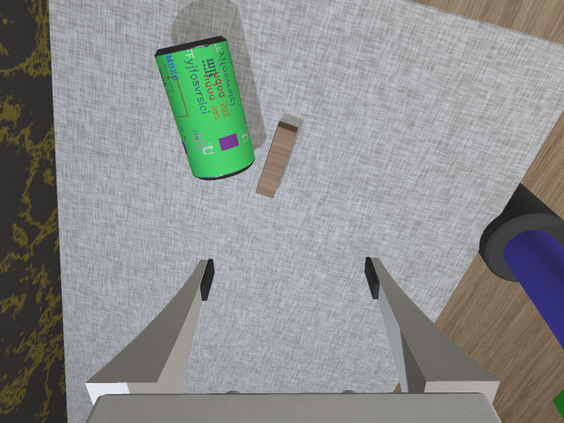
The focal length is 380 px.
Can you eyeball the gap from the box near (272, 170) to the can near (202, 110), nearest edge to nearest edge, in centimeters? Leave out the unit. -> 1.2
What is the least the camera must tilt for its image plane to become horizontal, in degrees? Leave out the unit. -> 28
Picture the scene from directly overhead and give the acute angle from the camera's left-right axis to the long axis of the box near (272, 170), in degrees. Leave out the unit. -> 72
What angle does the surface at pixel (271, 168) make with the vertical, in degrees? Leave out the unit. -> 90
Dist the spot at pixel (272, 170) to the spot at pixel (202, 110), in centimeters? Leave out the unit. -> 10.1
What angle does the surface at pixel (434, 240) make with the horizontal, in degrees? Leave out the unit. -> 0
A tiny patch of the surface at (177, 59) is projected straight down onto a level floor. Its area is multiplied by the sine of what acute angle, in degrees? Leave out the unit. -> 84
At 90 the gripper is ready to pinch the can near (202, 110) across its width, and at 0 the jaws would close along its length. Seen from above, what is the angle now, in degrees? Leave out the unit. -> 80
